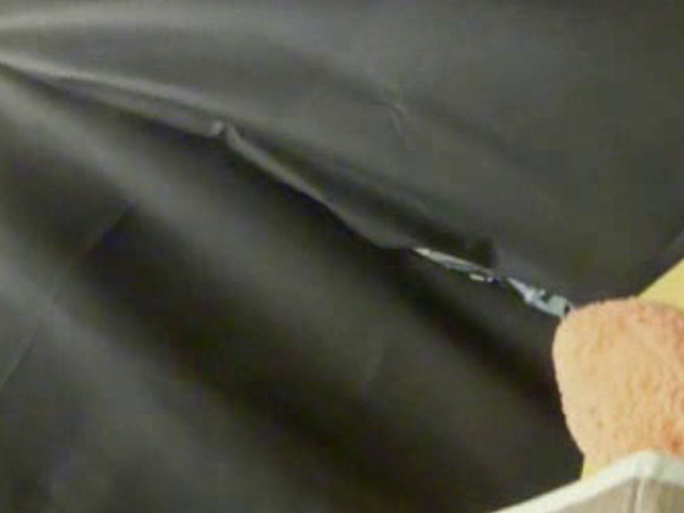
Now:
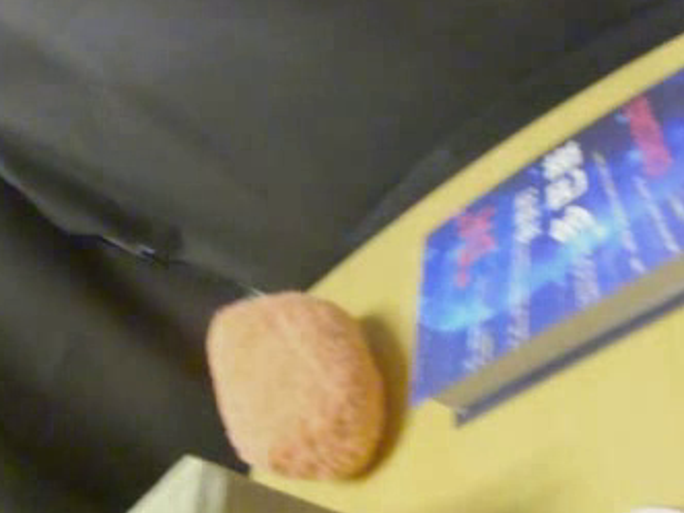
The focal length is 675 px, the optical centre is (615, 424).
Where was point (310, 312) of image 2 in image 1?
[661, 315]
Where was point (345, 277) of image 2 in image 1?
[674, 284]
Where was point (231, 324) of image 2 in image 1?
[579, 328]
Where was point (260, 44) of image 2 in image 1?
[558, 55]
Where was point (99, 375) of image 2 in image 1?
[417, 382]
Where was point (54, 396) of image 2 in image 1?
[368, 401]
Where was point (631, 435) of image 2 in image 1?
out of view
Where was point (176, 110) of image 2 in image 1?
[477, 123]
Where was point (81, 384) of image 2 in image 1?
[397, 390]
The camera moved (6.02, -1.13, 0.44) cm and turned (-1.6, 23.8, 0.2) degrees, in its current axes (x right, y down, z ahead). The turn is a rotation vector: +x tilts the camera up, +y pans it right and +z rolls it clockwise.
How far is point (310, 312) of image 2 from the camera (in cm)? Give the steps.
Match in image 1: (661, 315)
Lens distortion: too large to triangulate
Estimated depth ≈ 44.7 cm
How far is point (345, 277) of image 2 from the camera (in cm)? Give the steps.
Match in image 1: (674, 284)
Lens distortion: too large to triangulate
Estimated depth ≈ 63.6 cm
